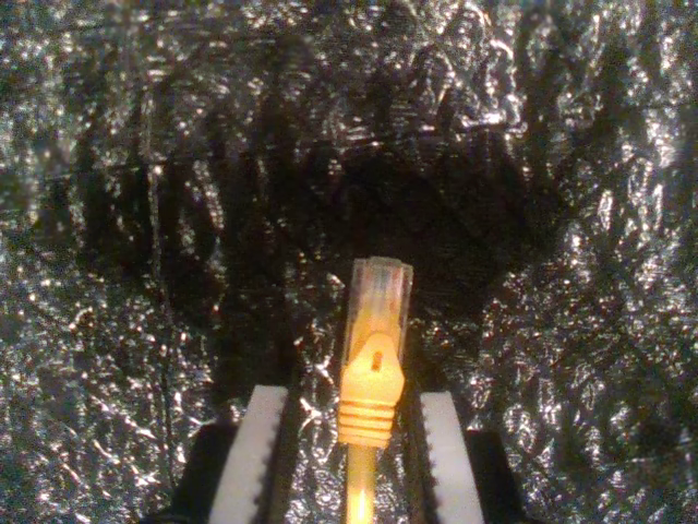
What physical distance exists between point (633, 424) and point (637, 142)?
0.219 feet

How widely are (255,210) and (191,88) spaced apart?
0.024 metres

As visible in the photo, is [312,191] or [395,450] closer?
[312,191]

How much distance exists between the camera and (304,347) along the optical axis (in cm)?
13.7

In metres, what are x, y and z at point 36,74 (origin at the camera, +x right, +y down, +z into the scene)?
(-0.053, -0.031, 0.112)

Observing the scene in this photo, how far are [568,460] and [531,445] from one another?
11 millimetres

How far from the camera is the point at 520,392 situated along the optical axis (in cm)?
14.8

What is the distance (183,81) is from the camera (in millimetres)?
115

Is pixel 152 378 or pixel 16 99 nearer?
pixel 16 99

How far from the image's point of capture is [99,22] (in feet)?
0.361

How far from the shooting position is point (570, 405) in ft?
0.496

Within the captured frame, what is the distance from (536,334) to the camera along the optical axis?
0.470ft

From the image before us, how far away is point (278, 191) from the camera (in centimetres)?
12.5

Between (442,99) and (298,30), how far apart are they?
29 mm

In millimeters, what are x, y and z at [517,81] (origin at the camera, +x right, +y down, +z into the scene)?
(29, -33, 122)

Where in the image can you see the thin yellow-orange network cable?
(371, 393)

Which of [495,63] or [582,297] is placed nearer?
[495,63]

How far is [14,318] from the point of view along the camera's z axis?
0.126m
